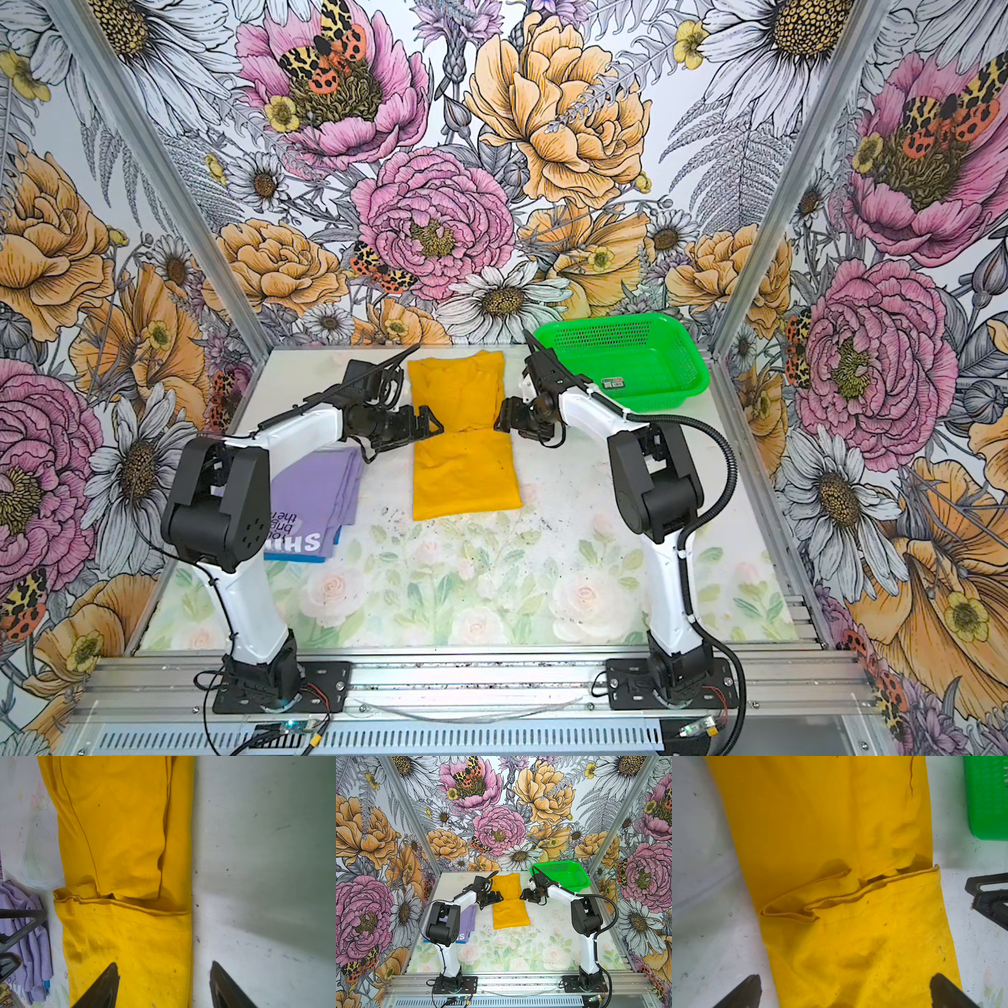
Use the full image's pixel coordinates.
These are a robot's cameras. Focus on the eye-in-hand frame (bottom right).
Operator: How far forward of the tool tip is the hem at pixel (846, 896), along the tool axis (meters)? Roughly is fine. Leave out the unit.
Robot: 0.07
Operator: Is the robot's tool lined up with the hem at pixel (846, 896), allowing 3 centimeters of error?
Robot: yes
